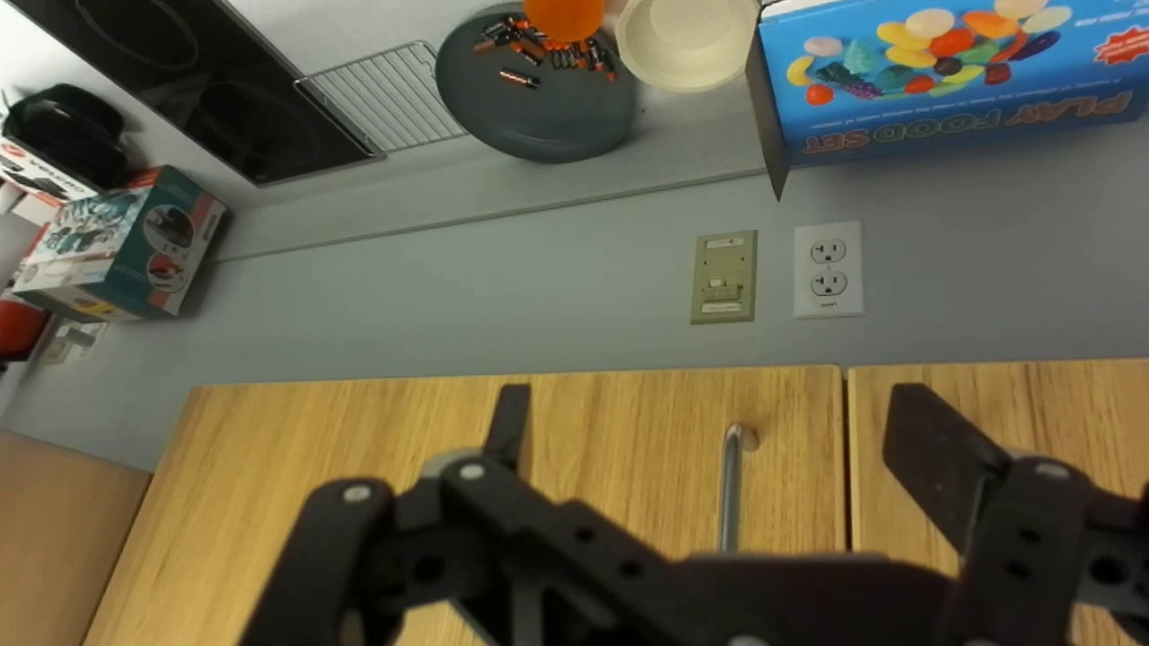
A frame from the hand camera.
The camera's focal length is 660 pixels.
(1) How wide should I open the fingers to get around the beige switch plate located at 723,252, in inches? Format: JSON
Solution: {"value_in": 2.6}
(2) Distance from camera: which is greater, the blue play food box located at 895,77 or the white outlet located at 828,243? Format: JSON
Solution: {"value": "white outlet"}
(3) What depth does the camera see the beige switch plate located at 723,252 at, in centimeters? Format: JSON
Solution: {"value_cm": 75.6}
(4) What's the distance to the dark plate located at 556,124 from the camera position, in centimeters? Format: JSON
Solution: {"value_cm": 88.2}
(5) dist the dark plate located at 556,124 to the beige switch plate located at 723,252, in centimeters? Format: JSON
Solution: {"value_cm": 29.8}
